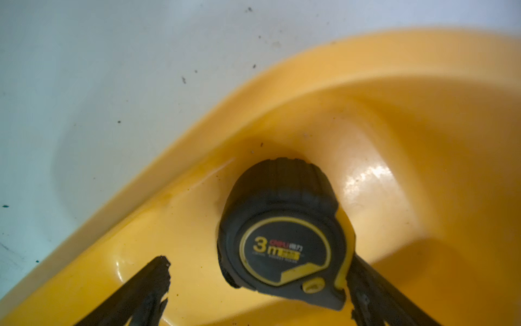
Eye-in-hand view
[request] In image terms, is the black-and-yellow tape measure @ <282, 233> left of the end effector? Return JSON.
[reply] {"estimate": false}
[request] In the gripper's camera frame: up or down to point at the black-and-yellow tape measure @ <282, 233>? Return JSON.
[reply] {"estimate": "up"}
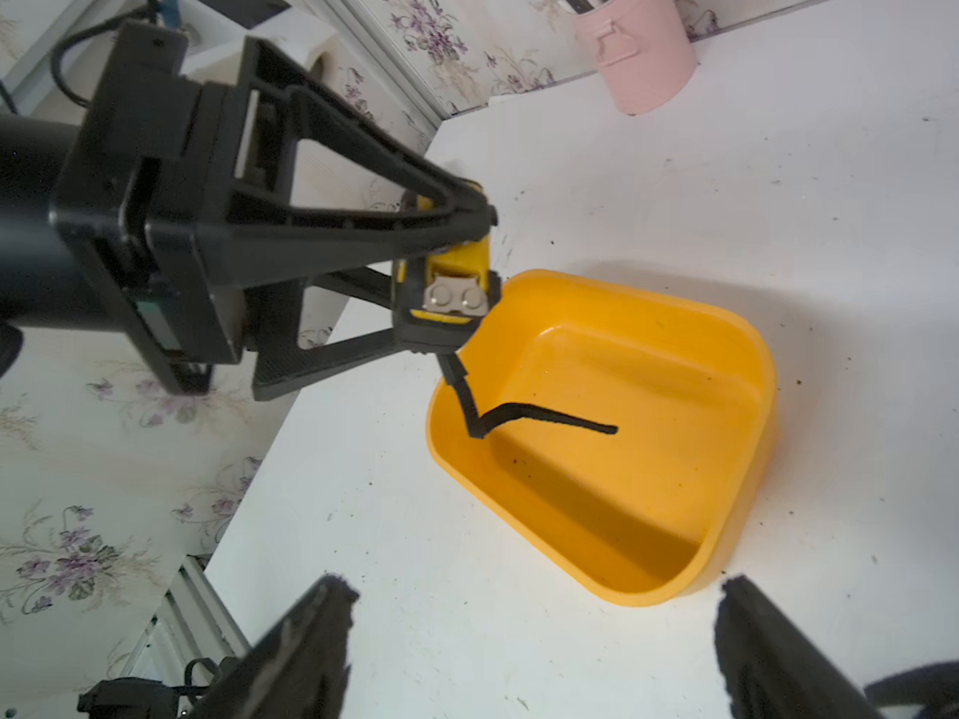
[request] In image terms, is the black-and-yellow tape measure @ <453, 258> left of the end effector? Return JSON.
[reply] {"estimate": true}
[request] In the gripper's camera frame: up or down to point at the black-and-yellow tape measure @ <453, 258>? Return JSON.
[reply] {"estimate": "up"}
